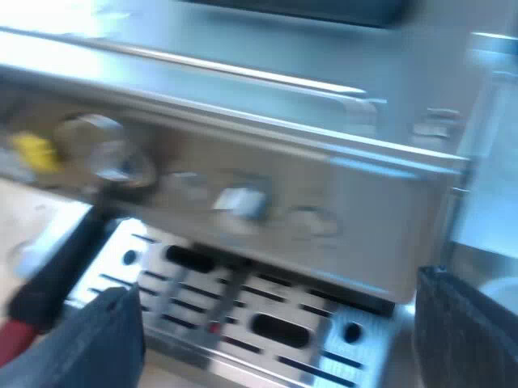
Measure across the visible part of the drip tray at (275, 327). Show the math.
Physical span: about 28.4 cm
Edge pixels: (88, 269), (385, 366)
Apparent span = sqrt((385 - 88)^2 + (366 - 269)^2) = 312 px
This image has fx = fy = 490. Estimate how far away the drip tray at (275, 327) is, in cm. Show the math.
Depth = focal length * physical span / apparent span = 490 * 28.4 / 312 = 44.6 cm
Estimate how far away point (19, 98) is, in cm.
24.1
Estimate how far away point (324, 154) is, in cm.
18.5
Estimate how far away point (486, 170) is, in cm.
45.2
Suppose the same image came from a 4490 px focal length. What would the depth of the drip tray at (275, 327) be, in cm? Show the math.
Depth = focal length * physical span / apparent span = 4490 * 28.4 / 312 = 408.7 cm
